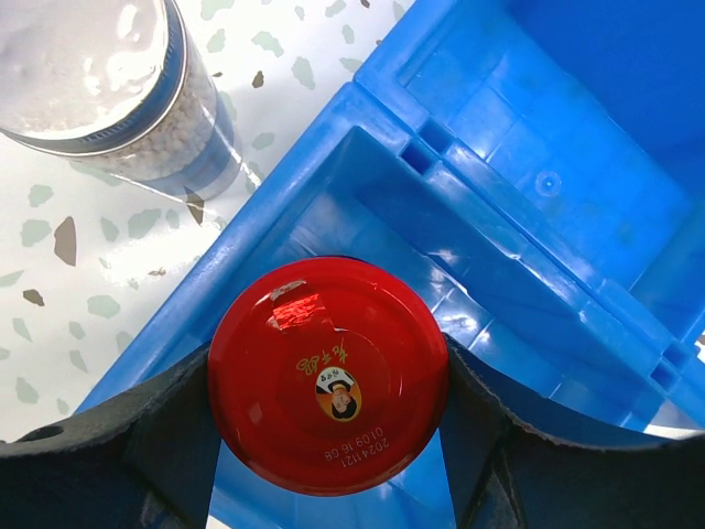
Range to the spot at pixel (260, 192)? A rough figure will do.

15 centimeters.

Please report the distance between the lens and the spot at pixel (109, 330). A rough figure will do.

25 centimeters.

depth of the spot at pixel (507, 320)
A rough figure will do.

26 centimeters.

How far away does the spot at pixel (458, 315) sit from the point where this was shot? A rough figure will do.

27 centimeters.

depth from camera for the spot at pixel (517, 60)
A rough figure will do.

27 centimeters.

Tell me the distance between the camera and the spot at pixel (332, 87). A rough figure will do.

26 centimeters.

